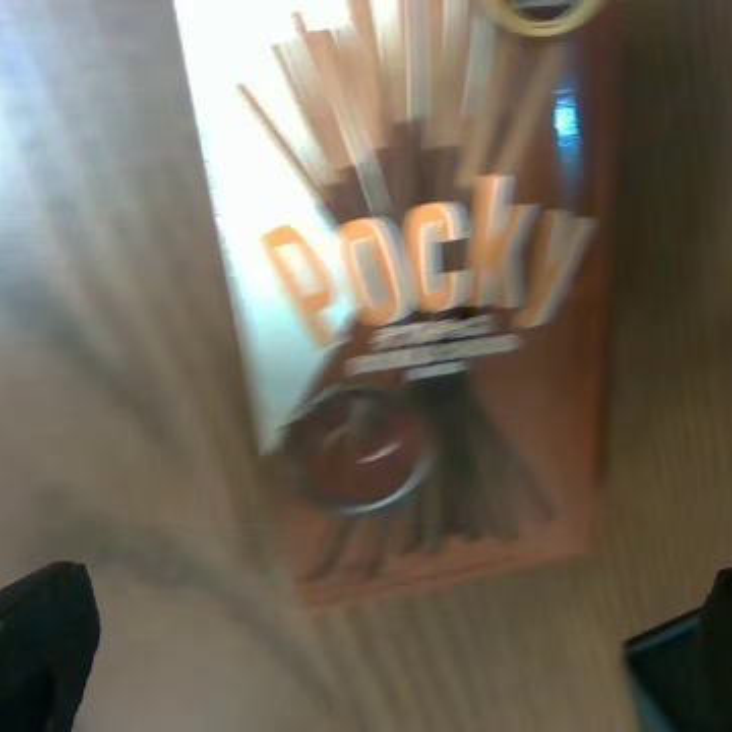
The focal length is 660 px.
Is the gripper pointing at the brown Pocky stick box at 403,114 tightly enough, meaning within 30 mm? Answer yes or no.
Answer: No.
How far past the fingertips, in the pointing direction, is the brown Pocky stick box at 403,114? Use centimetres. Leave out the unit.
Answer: 5.4
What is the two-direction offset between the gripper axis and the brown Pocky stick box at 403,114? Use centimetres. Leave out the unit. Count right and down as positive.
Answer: (0.3, -6.1)
